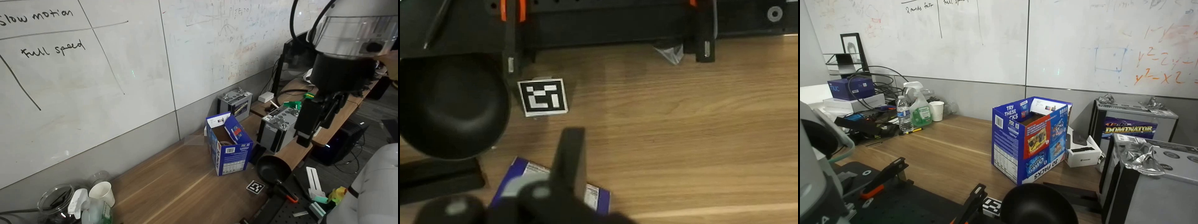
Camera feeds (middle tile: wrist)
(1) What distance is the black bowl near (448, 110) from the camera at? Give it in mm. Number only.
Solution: 744
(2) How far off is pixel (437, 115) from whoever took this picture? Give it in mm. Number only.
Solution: 740
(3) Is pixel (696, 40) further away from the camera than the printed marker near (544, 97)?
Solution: no
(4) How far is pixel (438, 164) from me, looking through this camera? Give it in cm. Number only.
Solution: 77.0
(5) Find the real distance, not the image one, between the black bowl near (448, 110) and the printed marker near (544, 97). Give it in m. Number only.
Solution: 0.150
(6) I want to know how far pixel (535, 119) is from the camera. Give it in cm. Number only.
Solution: 75.5
